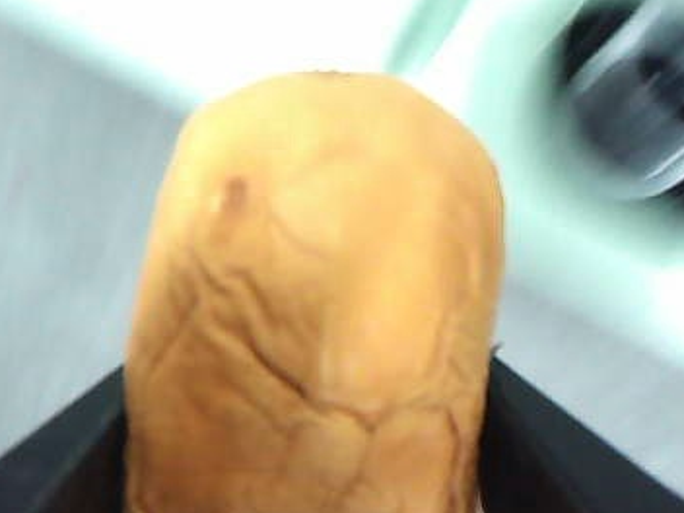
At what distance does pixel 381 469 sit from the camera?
100 mm

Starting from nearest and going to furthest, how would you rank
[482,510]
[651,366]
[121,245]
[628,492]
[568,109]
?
[628,492] < [482,510] < [568,109] < [651,366] < [121,245]

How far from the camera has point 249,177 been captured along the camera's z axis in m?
0.099

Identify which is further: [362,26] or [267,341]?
[362,26]

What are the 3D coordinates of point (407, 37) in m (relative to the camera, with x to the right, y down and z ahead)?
(0.015, -0.051, 0.202)

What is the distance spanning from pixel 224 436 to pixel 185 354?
0.033ft

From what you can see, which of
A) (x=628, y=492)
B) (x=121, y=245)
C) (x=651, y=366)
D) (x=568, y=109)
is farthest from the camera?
(x=121, y=245)

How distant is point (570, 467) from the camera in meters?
0.092

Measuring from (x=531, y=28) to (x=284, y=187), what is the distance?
0.128m

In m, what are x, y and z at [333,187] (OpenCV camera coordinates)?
(-0.001, -0.008, 0.098)

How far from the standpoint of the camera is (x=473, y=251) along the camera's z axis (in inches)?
4.05

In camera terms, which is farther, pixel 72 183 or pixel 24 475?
pixel 72 183

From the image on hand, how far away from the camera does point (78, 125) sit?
290 mm

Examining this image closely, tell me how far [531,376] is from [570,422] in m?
0.172

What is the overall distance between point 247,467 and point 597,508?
37mm

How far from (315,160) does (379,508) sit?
0.130ft

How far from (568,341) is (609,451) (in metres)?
0.176

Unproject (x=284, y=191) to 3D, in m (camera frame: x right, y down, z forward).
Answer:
(-0.006, -0.007, 0.098)

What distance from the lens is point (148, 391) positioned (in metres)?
0.104

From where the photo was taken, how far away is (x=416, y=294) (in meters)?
0.098

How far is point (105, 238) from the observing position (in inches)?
11.49

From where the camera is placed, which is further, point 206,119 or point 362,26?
point 362,26

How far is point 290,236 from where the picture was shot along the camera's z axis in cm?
9.7
